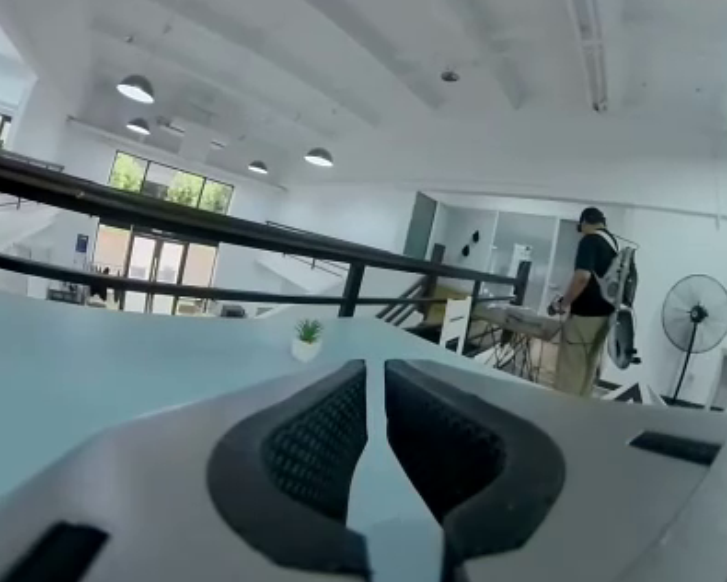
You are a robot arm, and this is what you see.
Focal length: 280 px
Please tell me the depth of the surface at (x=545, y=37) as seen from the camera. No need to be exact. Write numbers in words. One hundred eighty-four centimetres
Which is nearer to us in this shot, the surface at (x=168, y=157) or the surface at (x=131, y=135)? The surface at (x=131, y=135)
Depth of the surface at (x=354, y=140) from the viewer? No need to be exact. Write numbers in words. Five hundred seventy-one centimetres
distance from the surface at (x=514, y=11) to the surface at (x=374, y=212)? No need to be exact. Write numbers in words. Four hundred twenty-one centimetres
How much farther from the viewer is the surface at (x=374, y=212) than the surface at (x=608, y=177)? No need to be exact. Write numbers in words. Two hundred ninety-one centimetres
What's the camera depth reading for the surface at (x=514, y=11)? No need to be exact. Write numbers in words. One hundred sixty-six centimetres
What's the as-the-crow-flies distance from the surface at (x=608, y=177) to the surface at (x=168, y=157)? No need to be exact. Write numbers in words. Eight hundred twenty-three centimetres
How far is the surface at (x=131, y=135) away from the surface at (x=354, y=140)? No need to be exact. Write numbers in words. Five hundred seven centimetres
